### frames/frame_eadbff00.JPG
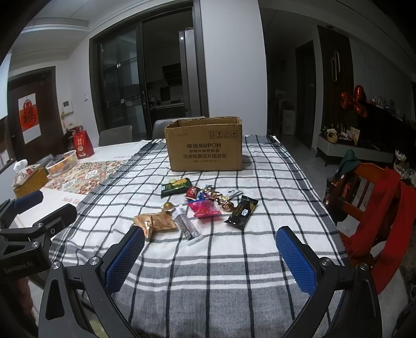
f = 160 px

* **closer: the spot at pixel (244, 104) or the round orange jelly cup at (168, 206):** The round orange jelly cup at (168, 206).
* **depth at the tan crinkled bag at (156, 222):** 29.8 cm.
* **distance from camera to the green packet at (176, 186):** 43.0 cm.
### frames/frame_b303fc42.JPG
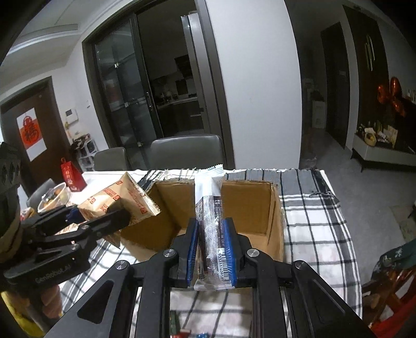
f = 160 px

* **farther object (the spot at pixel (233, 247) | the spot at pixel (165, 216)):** The spot at pixel (165, 216).
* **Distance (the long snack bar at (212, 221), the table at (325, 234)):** 33.6 cm.
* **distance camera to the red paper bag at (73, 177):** 66.2 cm.
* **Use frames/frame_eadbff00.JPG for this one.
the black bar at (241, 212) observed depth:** 33.2 cm.
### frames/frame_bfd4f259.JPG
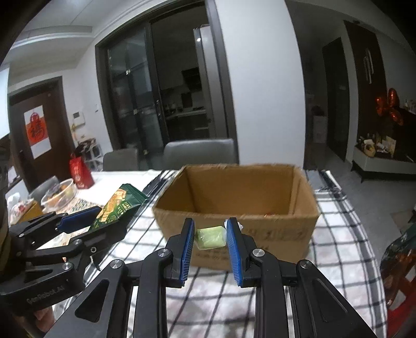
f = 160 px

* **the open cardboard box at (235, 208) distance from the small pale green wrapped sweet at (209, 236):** 24.9 cm.
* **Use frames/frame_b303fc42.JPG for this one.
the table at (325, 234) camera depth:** 29.1 cm.
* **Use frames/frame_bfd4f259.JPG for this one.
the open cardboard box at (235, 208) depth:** 36.3 cm.
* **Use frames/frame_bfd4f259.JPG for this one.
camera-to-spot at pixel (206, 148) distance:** 71.2 cm.
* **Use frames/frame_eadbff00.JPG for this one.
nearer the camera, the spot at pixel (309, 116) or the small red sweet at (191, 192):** The small red sweet at (191, 192).
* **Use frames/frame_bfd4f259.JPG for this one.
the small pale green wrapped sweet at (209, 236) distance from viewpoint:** 12.2 cm.
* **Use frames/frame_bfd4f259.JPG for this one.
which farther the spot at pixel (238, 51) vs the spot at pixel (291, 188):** The spot at pixel (238, 51).
